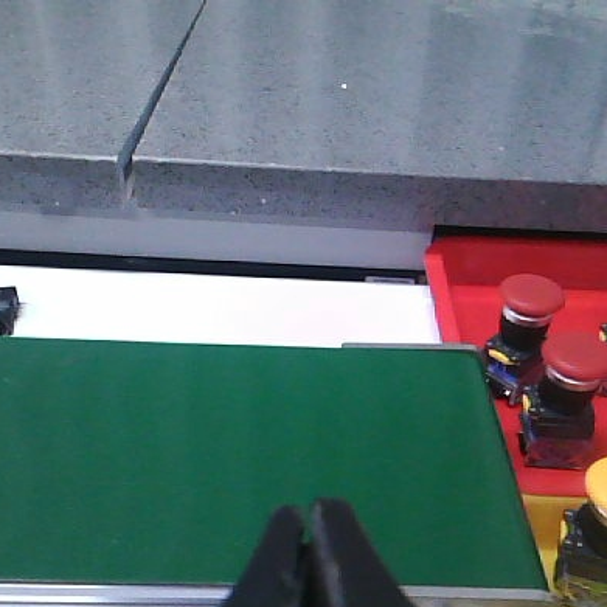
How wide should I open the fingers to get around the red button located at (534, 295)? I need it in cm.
approx. 3.5 cm

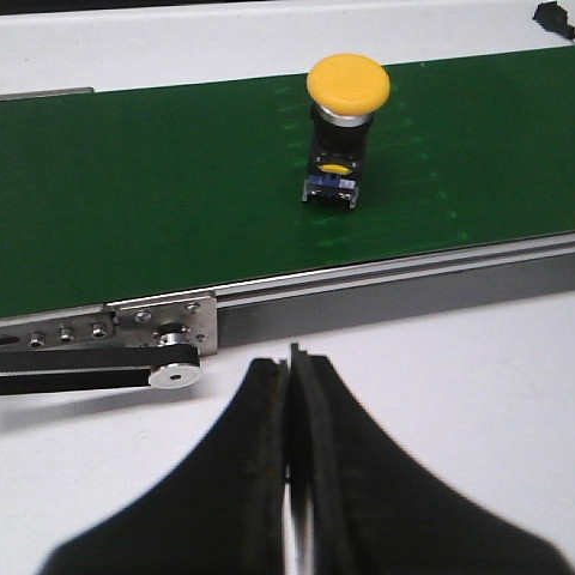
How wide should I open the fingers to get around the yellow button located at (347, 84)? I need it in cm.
approx. 3.9 cm

